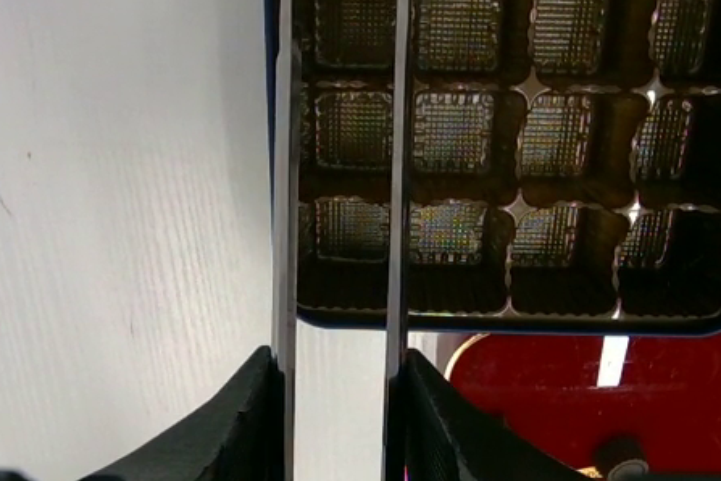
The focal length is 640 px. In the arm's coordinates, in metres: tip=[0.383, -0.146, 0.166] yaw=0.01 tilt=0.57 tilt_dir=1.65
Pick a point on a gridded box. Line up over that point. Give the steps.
Gridded box: pixel (576, 123)
Where the gripper would land: (353, 233)
Gap right in the picture ≈ 0.083 m
Gap up in the picture ≈ 0.049 m
Picture right, in the arm's axes = (cos(yaw), sin(yaw)) = (cos(0.01), sin(0.01)) = (1.000, 0.010)
Picture up, in the arm's axes = (-sin(yaw), cos(yaw)) = (-0.010, 1.000)
Move = gap right * picture right + gap up * picture up = 0.083 * (1.000, 0.010) + 0.049 * (-0.010, 1.000) = (0.083, 0.050) m
Target = tip + move = (0.383, -0.146) + (0.083, 0.050) = (0.466, -0.096) m
Length of the move = sqrt(0.083^2 + 0.050^2) = 0.097 m
Lined up already (within 0.02 m)? 0.097 >= 0.02, so no
